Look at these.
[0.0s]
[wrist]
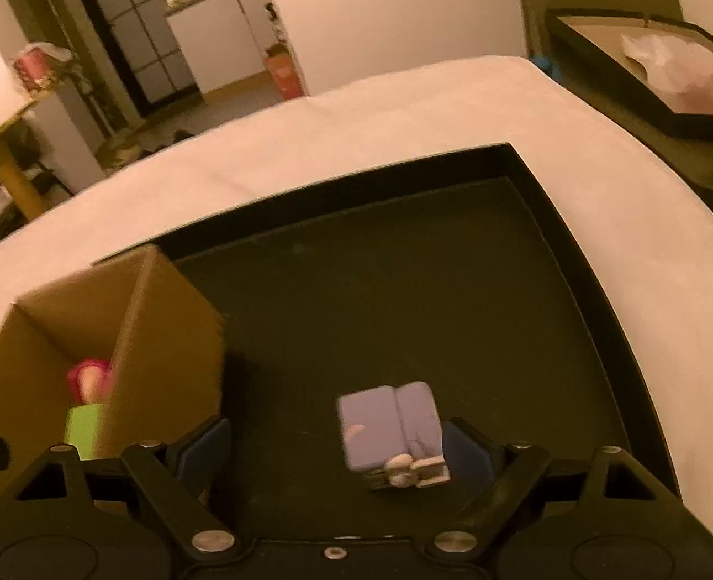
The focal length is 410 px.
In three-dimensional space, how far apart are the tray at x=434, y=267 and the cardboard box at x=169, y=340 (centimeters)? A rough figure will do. 17 centimetres
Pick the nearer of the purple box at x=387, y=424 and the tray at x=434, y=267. the purple box
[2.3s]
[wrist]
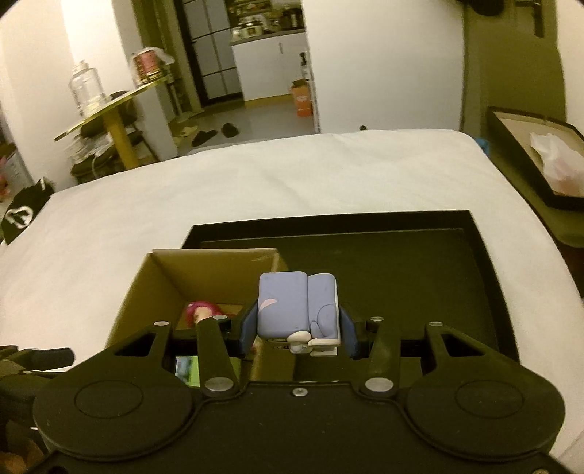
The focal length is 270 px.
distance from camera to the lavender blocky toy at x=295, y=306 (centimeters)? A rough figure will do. 12 centimetres
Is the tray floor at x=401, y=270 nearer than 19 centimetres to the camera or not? no
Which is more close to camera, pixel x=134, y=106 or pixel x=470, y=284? pixel x=470, y=284
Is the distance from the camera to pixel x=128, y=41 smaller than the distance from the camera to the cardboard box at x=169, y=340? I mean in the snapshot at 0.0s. no
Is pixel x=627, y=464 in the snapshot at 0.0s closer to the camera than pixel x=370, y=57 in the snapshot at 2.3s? yes
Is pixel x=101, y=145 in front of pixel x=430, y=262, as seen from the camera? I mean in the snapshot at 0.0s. no
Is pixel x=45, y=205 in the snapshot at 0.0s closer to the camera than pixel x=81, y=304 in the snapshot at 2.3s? no
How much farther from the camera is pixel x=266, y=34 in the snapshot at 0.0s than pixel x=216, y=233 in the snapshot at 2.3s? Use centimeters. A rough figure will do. 180 centimetres
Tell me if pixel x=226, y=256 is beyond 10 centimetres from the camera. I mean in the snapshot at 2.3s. yes
